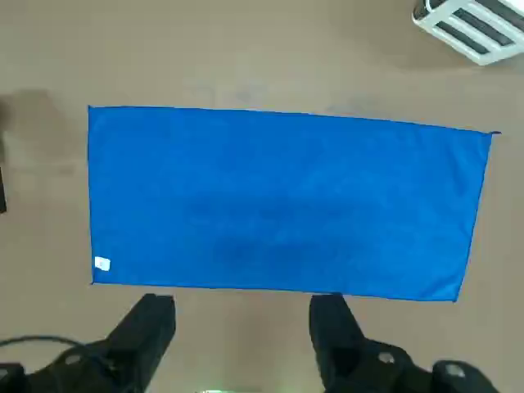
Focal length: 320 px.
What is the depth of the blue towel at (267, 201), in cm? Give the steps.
True size: about 74.5 cm
Edge pixels: (89, 192), (476, 213)
Size in pixels = sqrt((476 - 89)^2 + (213 - 192)^2) = 388 px
Distance from the camera = focal length * true size / size in pixels = 320 * 74.5 / 388 = 61.4 cm
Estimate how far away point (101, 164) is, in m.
0.589
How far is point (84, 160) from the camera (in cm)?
59.2
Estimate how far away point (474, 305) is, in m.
0.647
